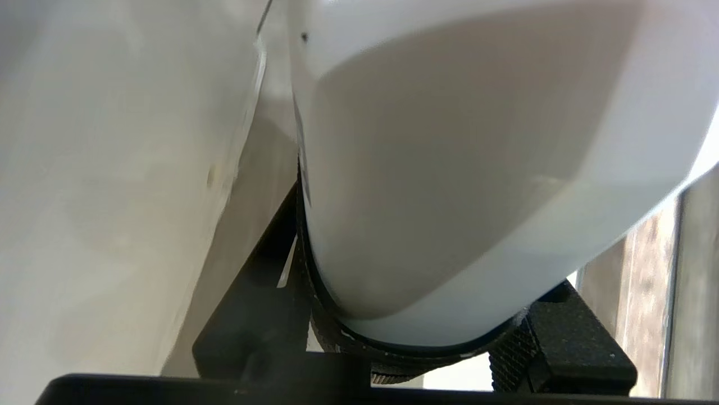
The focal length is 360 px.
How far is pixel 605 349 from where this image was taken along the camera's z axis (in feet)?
0.236

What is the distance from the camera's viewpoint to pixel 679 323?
0.261 meters

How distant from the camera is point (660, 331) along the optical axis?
10.12 inches

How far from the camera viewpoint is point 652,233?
0.876 feet

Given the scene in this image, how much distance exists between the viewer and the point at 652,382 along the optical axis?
0.815ft

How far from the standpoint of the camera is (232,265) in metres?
0.286

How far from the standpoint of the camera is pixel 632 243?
266mm

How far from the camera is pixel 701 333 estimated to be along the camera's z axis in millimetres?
268

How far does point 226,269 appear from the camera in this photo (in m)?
0.283
